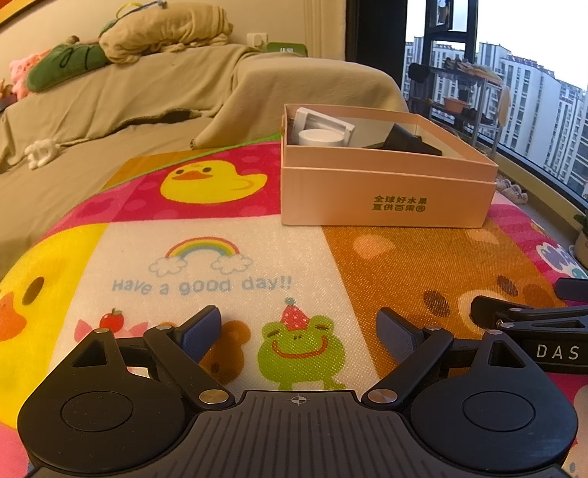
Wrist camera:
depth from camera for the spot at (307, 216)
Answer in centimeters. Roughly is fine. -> 23 cm.
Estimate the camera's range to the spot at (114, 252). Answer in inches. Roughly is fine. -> 8 in.
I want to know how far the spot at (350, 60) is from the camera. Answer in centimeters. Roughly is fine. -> 68 cm.
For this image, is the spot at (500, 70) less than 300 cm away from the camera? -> Yes.
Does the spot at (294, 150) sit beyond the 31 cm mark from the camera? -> No.
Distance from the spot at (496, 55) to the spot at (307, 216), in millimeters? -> 2823 mm.
